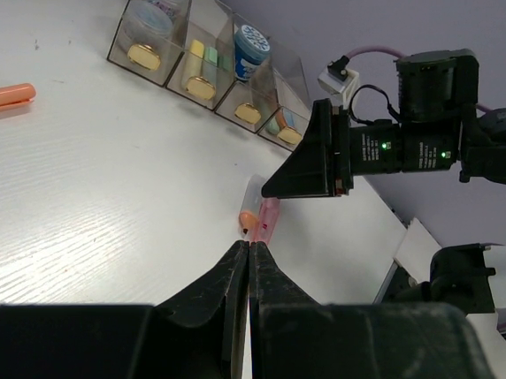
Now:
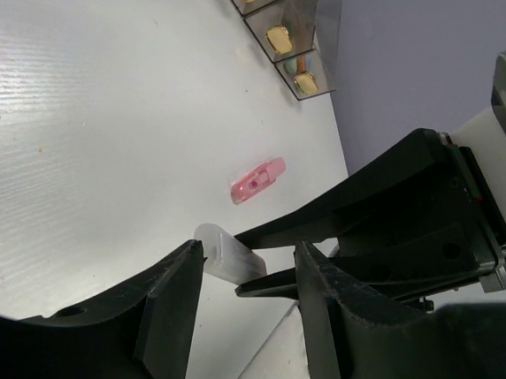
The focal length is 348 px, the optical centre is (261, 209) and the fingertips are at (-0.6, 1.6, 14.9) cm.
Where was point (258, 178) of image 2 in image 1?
[265, 218]
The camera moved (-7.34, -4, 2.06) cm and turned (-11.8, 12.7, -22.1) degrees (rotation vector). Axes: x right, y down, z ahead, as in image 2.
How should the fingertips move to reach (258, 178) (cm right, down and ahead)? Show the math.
Same point in image 1: (265, 218)
Lens distortion: small
Without the rotation = (265, 218) rotated by (11.8, -12.7, 22.1) degrees = (198, 132)
Disparity in x = 198 - 258 = -60 px
Pixels from centre = 198 - 261 = -63 px
Depth = (focal length × move right - pixels from centre × move ahead) / disparity = (348 × (-7.34) - (-63) × 2.06) / (-60) = (-2554.32 - (-129.78)) / (-60) = -2424.54 / (-60) = 40.4 cm
Right of the camera = (x - centre x) × depth / focal length = (258 - 261) × 40.4 / 348 = -0.3 cm
Down from the camera = (y - centre y) × depth / focal length = (178 - 209) × 40.4 / 348 = -3.6 cm
Offset = (right, down, depth) - fingertips = (-0.3, -3.6, 40.4) - (-0.6, 1.6, 14.9) = (0.3, -5.2, 25.5) cm
Between the fingers? no
